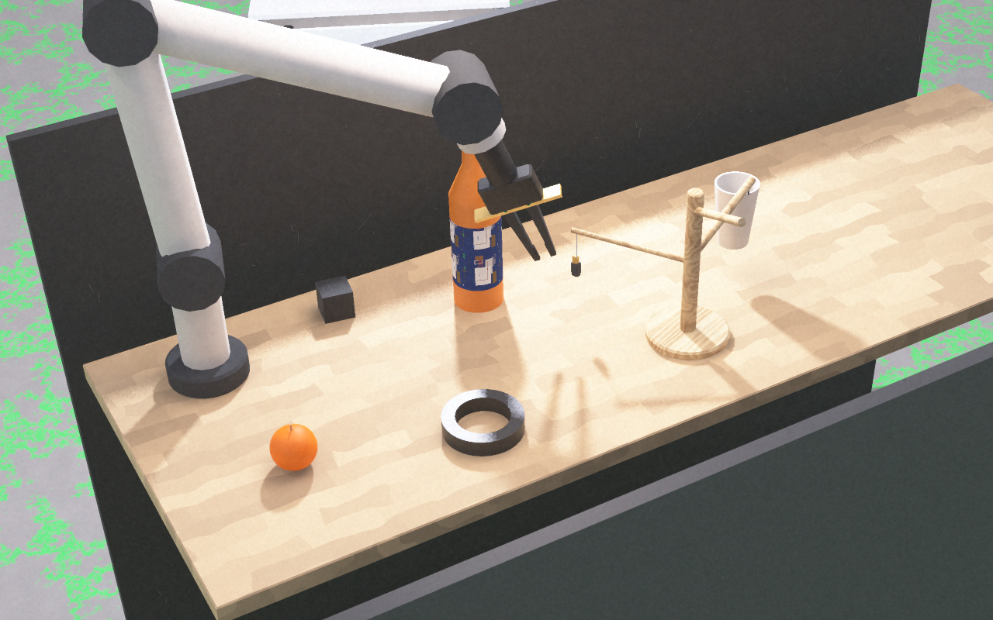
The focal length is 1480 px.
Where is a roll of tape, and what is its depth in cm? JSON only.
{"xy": [482, 440], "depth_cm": 195.1}
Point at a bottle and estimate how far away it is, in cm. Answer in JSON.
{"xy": [474, 244], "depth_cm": 215.6}
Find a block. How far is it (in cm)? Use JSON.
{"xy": [335, 299], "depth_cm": 219.7}
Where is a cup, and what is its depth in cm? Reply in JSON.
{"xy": [742, 209], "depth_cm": 216.6}
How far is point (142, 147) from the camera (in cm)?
186.5
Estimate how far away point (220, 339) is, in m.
2.063
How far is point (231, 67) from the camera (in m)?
1.822
